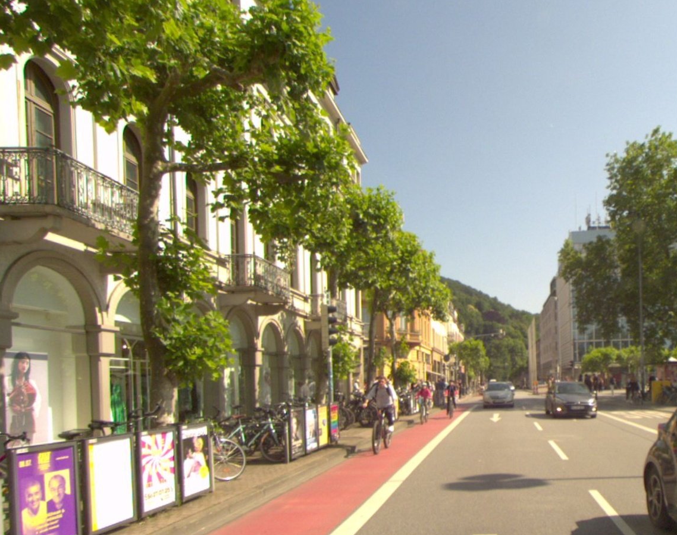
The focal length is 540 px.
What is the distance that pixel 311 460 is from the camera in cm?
1125

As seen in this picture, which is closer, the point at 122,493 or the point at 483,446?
the point at 122,493

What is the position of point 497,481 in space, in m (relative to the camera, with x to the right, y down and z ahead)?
(2.64, 3.56, 8.49)

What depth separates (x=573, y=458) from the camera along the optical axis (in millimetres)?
10579

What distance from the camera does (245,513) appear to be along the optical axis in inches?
289

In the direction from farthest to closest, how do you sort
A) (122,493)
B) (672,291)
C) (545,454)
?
1. (672,291)
2. (545,454)
3. (122,493)

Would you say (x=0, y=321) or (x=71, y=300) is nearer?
(x=0, y=321)

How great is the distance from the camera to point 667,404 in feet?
82.2

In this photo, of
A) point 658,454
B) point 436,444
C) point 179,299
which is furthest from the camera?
point 436,444

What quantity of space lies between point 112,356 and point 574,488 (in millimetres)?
10287

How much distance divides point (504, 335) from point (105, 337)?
45164mm

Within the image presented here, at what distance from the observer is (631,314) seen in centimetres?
3646

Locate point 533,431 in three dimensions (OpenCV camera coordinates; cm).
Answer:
(647, 530, 1676)

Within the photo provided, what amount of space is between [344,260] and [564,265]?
27160 mm

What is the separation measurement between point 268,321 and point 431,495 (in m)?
14.4

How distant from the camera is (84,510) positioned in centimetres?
563

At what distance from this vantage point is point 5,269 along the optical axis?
11500mm

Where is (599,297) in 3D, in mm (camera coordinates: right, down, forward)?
(18251, 1556, 35533)

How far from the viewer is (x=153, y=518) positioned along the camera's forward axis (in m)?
6.45

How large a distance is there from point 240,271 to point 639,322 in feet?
88.5

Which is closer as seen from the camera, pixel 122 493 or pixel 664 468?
pixel 664 468

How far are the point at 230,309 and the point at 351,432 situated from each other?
17.1 ft

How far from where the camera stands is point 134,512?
243 inches
